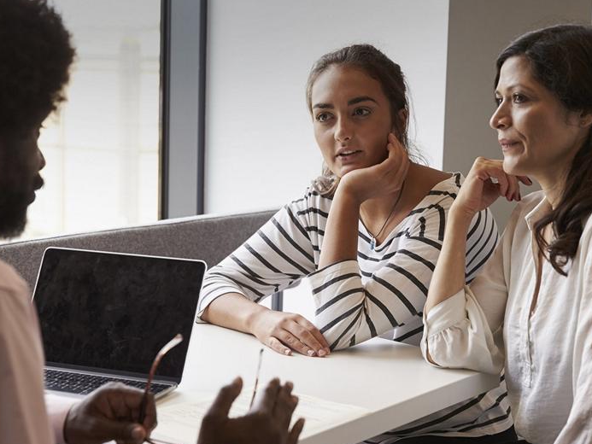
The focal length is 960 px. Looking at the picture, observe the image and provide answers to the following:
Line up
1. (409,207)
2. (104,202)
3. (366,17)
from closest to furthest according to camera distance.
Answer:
(409,207), (366,17), (104,202)

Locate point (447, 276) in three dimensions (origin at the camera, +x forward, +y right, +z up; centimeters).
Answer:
(153, 24, -9)

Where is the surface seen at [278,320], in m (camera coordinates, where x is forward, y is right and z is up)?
(1.60, -0.03, -0.17)

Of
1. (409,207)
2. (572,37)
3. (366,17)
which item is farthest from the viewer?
(366,17)

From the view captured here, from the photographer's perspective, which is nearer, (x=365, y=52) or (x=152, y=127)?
(x=365, y=52)

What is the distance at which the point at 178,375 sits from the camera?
1317 millimetres

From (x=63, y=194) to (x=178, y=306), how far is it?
3.86 metres

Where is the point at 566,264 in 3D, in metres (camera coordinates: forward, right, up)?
(1.40, 0.39, -0.06)

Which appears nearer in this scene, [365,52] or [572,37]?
[572,37]

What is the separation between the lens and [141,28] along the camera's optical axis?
5224mm

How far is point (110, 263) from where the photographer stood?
1.42 meters

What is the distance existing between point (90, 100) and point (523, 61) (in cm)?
384

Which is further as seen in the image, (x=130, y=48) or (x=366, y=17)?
(x=130, y=48)

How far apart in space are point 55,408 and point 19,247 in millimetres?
682

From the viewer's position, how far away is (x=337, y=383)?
138 centimetres

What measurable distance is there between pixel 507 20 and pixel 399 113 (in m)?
1.33

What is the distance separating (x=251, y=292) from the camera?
186 cm

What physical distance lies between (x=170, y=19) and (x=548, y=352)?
2.62m

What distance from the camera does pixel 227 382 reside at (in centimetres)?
138

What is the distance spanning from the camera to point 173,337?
133 cm

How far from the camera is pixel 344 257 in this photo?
1.62 metres

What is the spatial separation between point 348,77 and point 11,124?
1150mm

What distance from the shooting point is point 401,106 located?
189 centimetres
